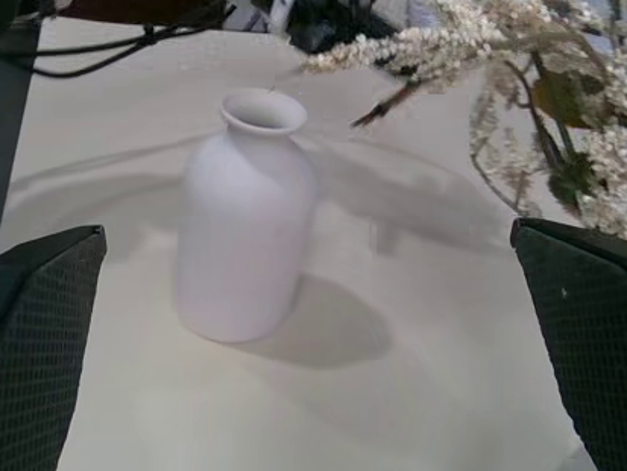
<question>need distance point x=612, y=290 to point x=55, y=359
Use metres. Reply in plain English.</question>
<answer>Looks like 0.072 m.</answer>
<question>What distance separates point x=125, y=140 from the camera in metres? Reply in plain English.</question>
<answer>0.498 m or so.</answer>
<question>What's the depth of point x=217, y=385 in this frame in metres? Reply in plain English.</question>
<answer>Maybe 0.337 m.</answer>
